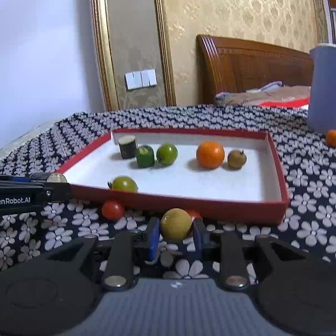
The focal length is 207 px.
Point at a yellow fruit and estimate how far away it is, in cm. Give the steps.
Position in the image: (176, 224)
Opposite edges: (176, 208), (176, 242)
Apparent size = 242 - 208 = 34 px
True size ≈ 2.4 cm
Distance = focal length · true size / apparent size = 207 · 2.4 / 34 = 14.6 cm
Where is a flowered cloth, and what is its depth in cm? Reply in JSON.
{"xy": [334, 217], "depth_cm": 19.0}
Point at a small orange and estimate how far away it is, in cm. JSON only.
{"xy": [334, 138], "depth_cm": 33.6}
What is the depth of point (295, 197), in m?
0.234
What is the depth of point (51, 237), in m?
0.202
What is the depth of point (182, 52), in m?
1.130
